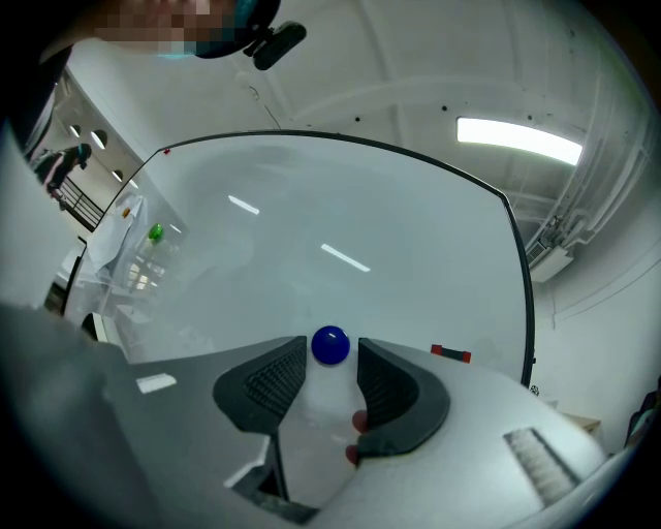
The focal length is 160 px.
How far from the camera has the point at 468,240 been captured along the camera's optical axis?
0.154 metres

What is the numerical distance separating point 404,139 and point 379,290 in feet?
7.423

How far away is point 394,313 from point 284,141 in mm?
330

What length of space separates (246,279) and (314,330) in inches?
3.15

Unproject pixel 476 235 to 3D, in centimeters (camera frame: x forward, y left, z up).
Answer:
(15.7, -18.7, 3.4)

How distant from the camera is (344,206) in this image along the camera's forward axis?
172 millimetres

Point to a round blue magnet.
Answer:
(332, 347)

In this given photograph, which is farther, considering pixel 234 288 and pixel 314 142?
pixel 314 142

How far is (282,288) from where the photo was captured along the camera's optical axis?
0.442 feet

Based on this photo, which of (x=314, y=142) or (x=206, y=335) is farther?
(x=314, y=142)

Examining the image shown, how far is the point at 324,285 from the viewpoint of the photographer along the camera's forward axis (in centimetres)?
13.6

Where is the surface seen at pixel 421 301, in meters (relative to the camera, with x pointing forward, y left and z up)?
(0.129, -0.082, -0.036)

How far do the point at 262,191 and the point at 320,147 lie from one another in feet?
0.429

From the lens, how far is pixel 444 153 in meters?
1.446

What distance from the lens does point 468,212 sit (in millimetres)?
172

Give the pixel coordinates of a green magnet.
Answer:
(156, 234)

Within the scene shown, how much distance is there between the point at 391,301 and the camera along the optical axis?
0.425 ft

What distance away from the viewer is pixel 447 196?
182mm

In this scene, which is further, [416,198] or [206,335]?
[416,198]
